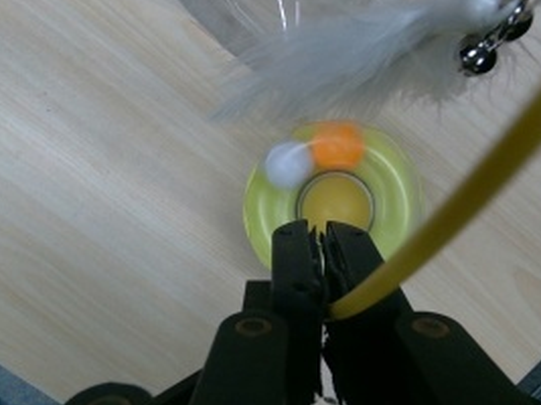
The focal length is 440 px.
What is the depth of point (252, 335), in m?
0.071
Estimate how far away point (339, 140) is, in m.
0.203
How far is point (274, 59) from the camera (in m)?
0.242
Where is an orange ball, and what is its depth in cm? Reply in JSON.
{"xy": [337, 146], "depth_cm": 20.3}
